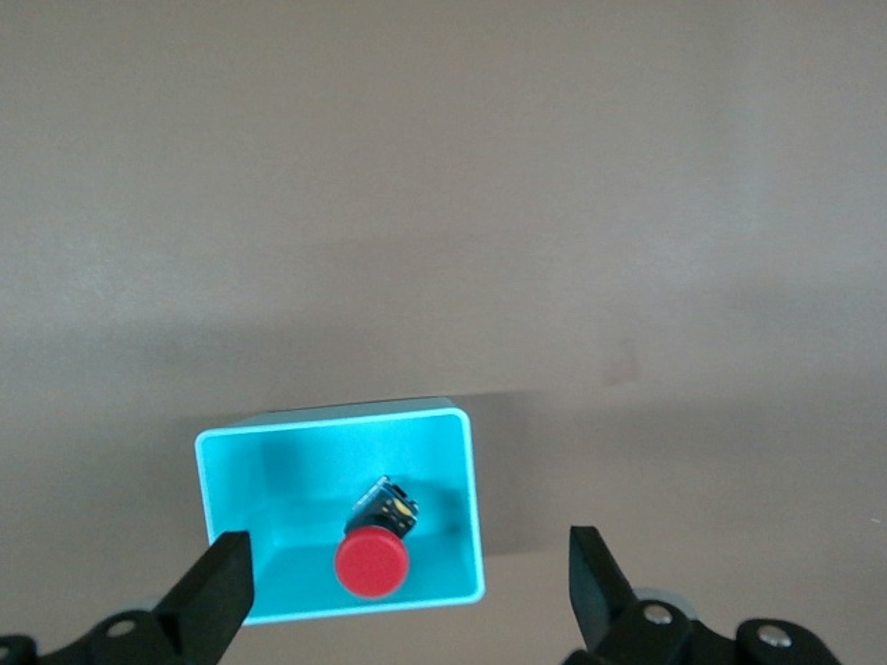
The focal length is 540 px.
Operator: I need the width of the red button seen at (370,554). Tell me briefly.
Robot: Approximately 3.7 centimeters.
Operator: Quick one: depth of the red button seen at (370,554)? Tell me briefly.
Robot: Depth: 27.8 centimeters.
